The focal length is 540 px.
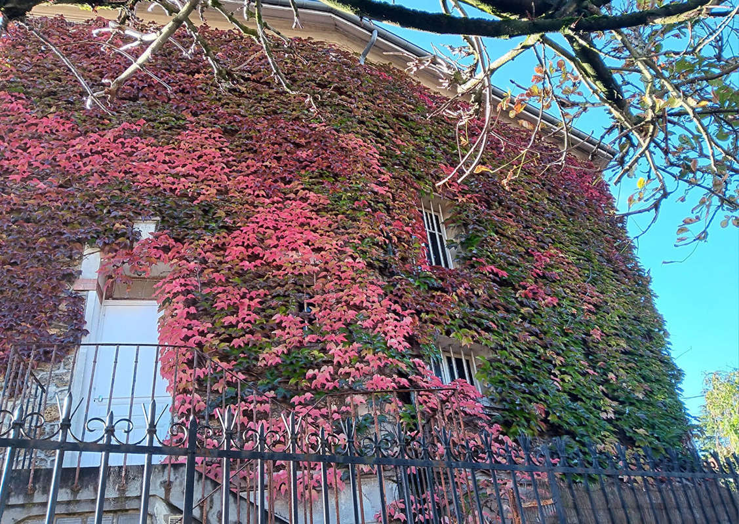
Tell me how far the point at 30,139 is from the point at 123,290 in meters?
2.36

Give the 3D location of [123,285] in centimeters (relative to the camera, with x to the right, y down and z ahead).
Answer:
(-292, 28, 636)

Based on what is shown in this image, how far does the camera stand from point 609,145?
4.04m

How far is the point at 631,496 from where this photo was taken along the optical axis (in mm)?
3240

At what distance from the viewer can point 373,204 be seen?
7.47 metres

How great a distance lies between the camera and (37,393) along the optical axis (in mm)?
5082

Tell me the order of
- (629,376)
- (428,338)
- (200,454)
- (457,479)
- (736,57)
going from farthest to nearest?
(629,376)
(428,338)
(457,479)
(736,57)
(200,454)

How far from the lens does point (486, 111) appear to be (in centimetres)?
374

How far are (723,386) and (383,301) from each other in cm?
1492

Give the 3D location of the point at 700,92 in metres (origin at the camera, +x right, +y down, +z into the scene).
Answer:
(2.76, -1.41, 4.47)

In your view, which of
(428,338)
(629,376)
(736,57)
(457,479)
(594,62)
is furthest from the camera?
(629,376)

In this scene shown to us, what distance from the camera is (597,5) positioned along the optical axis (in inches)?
113

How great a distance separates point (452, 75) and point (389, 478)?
3859 mm

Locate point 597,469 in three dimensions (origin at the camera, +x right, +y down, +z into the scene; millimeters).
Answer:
(1375, 1251, 3232)

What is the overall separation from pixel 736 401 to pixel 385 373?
49.1ft

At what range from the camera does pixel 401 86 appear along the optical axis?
9.76 meters

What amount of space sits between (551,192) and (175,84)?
23.8ft

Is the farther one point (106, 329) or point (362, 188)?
point (362, 188)

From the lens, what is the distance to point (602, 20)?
275cm

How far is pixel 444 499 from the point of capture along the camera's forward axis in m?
4.74

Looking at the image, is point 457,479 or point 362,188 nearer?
point 457,479

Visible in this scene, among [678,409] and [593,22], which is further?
[678,409]

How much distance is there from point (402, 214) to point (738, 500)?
16.5 ft
